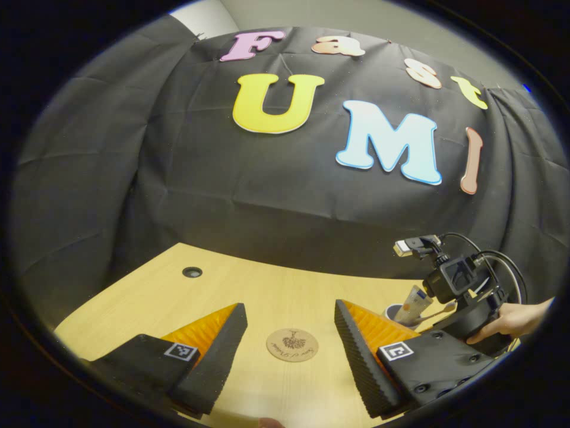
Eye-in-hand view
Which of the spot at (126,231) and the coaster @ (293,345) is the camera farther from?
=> spot at (126,231)
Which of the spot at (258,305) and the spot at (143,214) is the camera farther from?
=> spot at (143,214)
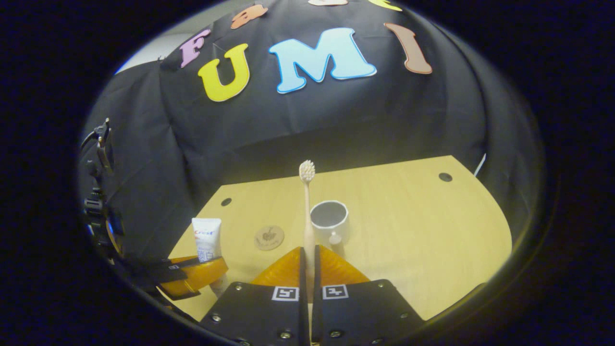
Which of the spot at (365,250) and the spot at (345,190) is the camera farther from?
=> spot at (345,190)
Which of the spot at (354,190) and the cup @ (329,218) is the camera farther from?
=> spot at (354,190)
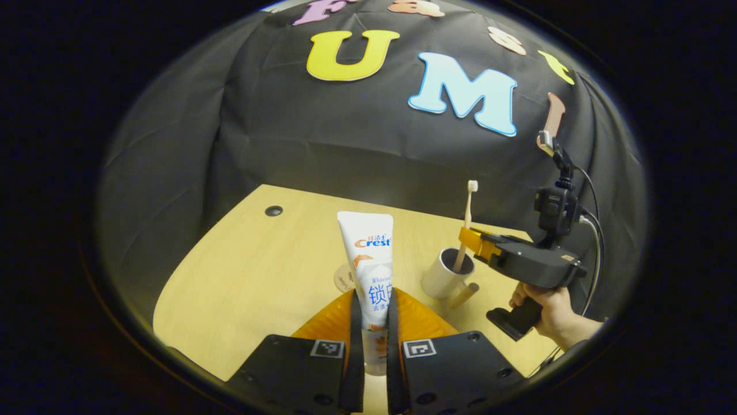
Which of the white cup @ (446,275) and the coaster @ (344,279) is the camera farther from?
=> coaster
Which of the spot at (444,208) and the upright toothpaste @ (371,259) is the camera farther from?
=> spot at (444,208)
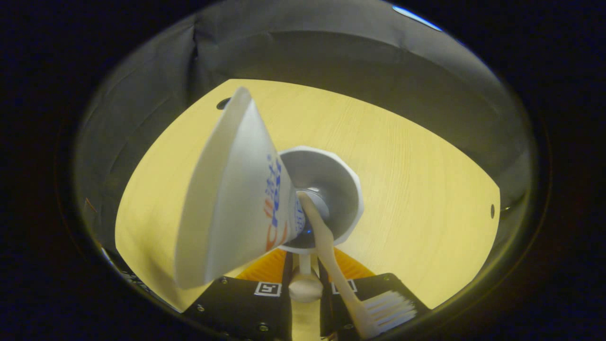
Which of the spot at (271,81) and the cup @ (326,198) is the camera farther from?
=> spot at (271,81)
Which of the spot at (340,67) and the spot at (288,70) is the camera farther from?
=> spot at (288,70)
